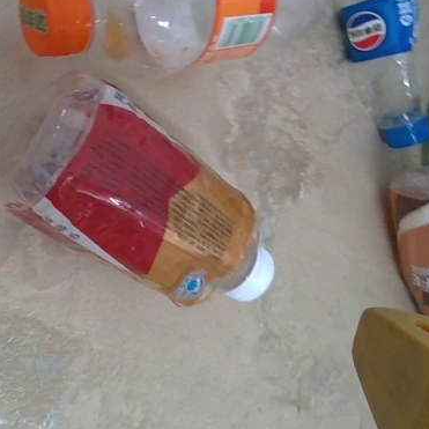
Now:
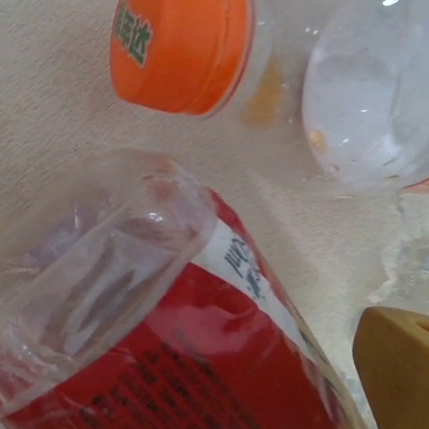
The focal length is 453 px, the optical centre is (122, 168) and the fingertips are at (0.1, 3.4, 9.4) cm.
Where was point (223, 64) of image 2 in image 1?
[83, 21]
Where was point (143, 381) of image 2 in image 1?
[99, 157]
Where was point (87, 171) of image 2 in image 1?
[33, 107]
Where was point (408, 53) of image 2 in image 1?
out of view
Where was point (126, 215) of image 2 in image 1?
[64, 96]
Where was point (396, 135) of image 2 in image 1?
[181, 29]
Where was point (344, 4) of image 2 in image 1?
out of view
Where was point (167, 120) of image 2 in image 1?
[66, 66]
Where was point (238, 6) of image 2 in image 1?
out of view
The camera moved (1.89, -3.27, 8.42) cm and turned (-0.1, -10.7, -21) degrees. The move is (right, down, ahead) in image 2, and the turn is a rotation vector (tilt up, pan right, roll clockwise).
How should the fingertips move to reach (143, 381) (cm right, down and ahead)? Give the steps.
Same point in image 1: (99, 157)
Lens distortion: small
Corrected for the turn = (99, 157) rotated by (0.1, 10.7, 21) degrees = (188, 164)
Disparity in y = 164 − 381 = -217 px
Pixels from centre = 164 − 168 = -4 px
Depth = (focal length × move down − pixels from centre × move ahead) ÷ disparity = (453 × (-3.27) − (-4) × 8.42) ÷ (-217) = (-1481.31 − (-33.68)) ÷ (-217) = -1447.63 ÷ (-217) = 6.7 cm
Right of the camera = (x − centre x) × depth ÷ focal length = (143 − 122) × 6.7 ÷ 453 = 0.3 cm
Down from the camera = (y − centre y) × depth ÷ focal length = (381 − 168) × 6.7 ÷ 453 = 3.2 cm
From the fingertips = (right, down, depth) − fingertips = (0.3, 3.2, 6.7) − (0.1, 3.4, 9.4) = (0.2, -0.2, -2.7) cm
Between the fingers? maybe
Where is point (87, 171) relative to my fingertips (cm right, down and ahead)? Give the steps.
Same point in image 1: (33, 107)
Lens distortion: small
Corrected for the turn = (33, 107) rotated by (0.1, 10.7, 21) degrees = (144, 95)
Disparity in y = 95 − 171 = -76 px
Pixels from centre = 95 − 168 = -73 px
Depth = (focal length × move down − pixels from centre × move ahead) ÷ disparity = (453 × (-3.27) − (-73) × 8.42) ÷ (-76) = (-1481.31 − (-614.66)) ÷ (-76) = -866.65 ÷ (-76) = 11.4 cm
Right of the camera = (x − centre x) × depth ÷ focal length = (87 − 122) × 11.4 ÷ 453 = -0.9 cm
Down from the camera = (y − centre y) × depth ÷ focal length = (171 − 168) × 11.4 ÷ 453 = 0.1 cm
From the fingertips = (right, down, depth) − fingertips = (-0.9, 0.1, 11.4) − (0.1, 3.4, 9.4) = (-1.0, -3.3, 2.0) cm
Between the fingers? no
